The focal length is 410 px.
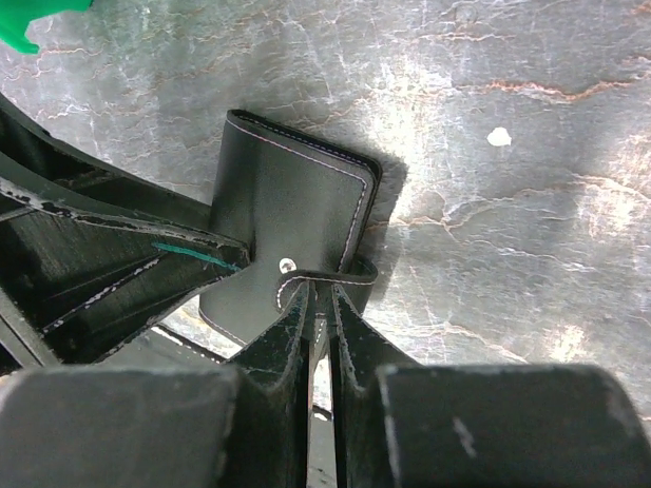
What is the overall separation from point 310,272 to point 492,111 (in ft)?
0.29

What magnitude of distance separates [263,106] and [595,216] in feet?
0.44

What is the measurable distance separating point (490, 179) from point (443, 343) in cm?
7.0

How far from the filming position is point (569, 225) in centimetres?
13.7

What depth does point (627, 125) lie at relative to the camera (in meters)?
0.12

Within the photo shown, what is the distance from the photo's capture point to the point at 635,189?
12.5cm

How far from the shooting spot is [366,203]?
0.15 meters

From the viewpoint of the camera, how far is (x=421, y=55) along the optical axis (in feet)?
0.47

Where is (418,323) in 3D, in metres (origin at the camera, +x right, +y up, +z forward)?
(0.039, -0.034, 0.176)

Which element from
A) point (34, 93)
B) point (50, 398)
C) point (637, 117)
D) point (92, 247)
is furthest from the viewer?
point (34, 93)

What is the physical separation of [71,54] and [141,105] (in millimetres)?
62

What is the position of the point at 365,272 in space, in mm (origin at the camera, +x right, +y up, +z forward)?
(17, -12, 175)

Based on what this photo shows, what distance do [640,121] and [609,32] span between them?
28 millimetres

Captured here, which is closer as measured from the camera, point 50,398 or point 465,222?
point 50,398

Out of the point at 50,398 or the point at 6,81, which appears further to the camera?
the point at 6,81

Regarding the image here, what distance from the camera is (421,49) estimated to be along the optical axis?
144mm

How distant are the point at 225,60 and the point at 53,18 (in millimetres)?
129

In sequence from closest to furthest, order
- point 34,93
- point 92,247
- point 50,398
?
point 50,398 < point 92,247 < point 34,93

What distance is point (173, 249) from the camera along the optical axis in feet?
0.53

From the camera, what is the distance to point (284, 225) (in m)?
0.17

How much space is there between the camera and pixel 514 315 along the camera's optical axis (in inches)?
6.09

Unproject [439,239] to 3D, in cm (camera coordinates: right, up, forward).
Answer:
(4.4, 0.2, 16.1)

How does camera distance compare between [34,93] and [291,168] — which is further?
[34,93]
